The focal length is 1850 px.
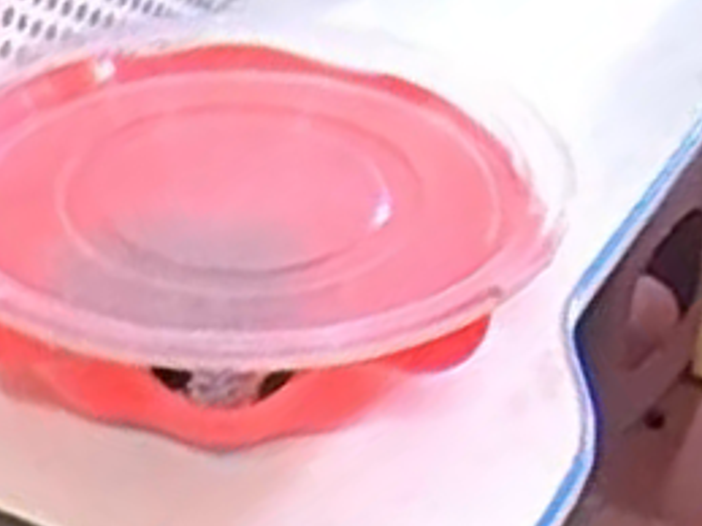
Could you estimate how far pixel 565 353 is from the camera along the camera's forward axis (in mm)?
716

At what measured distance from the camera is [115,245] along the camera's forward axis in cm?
66.1

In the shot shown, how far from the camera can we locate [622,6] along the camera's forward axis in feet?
3.194

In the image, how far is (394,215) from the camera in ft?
2.253

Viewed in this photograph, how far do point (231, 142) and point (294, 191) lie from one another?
0.039m

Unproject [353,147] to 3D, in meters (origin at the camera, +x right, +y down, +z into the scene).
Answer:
(0.001, -0.045, 0.717)

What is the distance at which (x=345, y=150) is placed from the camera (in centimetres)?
71.7

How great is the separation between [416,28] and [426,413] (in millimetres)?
288

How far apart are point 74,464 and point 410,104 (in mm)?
196

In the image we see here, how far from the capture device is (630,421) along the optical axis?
166.0 centimetres

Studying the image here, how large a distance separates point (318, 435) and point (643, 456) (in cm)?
103.0

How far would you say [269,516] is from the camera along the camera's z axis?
637 millimetres

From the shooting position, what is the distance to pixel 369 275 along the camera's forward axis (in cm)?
65.9

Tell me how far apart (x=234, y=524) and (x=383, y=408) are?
81 mm

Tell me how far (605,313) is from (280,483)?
1.014 meters

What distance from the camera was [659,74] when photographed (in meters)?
0.916

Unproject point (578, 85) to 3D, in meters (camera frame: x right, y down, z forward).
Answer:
(0.112, -0.087, 0.899)

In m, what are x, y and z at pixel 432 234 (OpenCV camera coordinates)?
(0.029, -0.010, 0.668)
